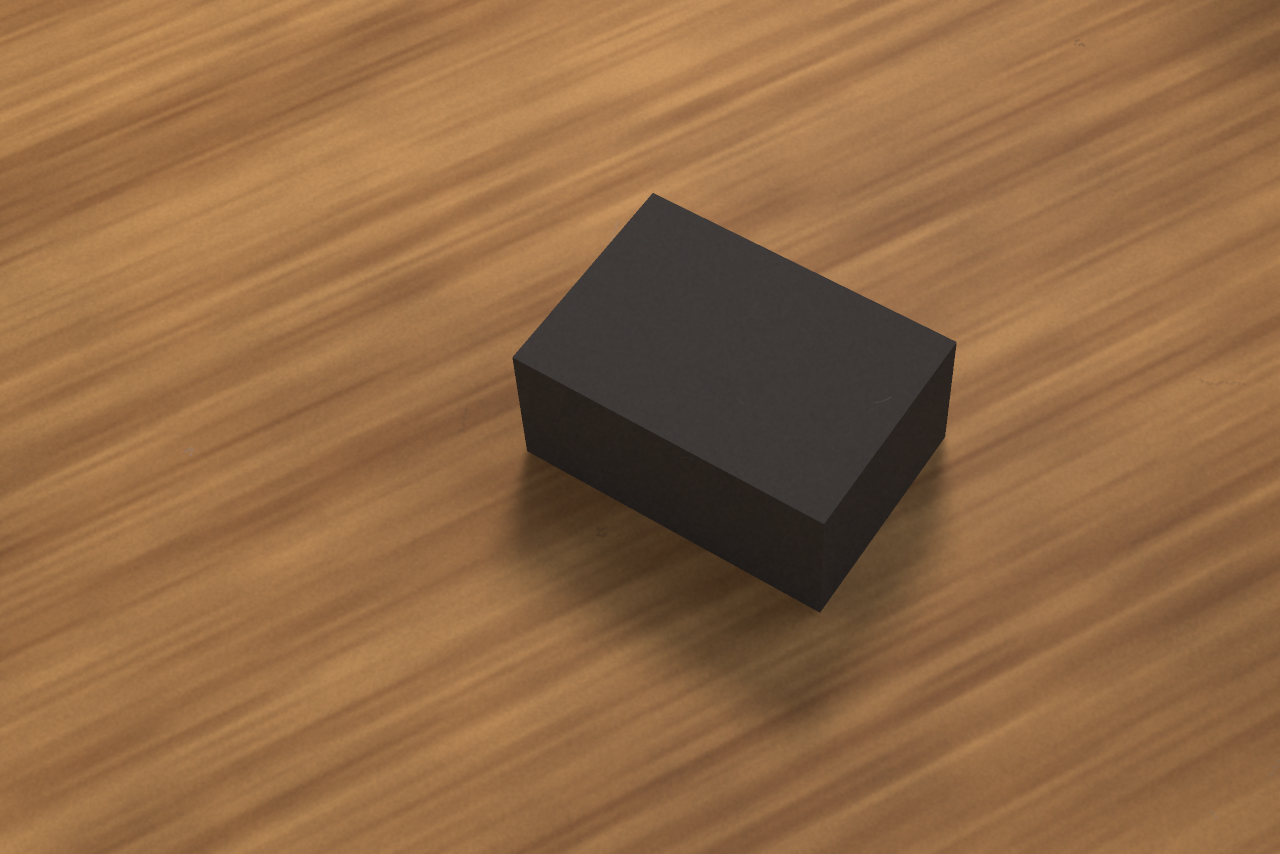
Could you tell me the width of the block? Tell me briefly. -> In reality, the block is 2.8 in wide.
Estimate the distance between the camera and the block. Tell me briefly. -> The block lies at roughly 15.2 in from the camera.
